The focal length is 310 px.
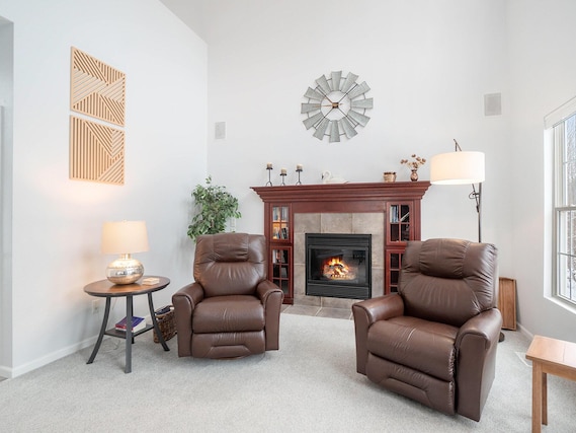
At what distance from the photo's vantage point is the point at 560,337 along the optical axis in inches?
99.1

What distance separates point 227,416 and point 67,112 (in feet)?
9.46

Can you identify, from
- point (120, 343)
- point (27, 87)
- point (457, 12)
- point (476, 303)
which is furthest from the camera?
point (457, 12)

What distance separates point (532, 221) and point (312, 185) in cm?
249

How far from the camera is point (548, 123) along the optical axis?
2.82m

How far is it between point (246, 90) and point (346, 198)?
233cm

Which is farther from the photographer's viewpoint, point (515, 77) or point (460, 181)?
point (515, 77)

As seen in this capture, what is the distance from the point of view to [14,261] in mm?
2537

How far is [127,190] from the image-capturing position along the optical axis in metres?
3.54

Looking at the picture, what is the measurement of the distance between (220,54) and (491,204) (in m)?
4.48

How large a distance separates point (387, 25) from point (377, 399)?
171 inches

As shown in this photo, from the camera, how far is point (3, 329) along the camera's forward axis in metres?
2.57

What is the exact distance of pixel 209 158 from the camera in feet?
16.6

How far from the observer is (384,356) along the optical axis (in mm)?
2101

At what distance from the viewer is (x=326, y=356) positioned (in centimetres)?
278

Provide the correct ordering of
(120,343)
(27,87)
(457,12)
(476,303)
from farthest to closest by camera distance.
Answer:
(457,12), (120,343), (27,87), (476,303)

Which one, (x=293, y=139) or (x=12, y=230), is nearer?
(x=12, y=230)

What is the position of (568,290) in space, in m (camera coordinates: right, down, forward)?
(2.48, 0.65, 2.65)

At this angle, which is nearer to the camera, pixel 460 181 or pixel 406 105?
pixel 460 181

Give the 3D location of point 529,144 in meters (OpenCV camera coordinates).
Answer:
(2.53, -0.75, 3.15)

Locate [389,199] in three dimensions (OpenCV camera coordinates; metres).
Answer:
(1.32, -0.22, 3.98)

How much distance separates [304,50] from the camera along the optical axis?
14.9 ft

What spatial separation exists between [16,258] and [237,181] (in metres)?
2.83
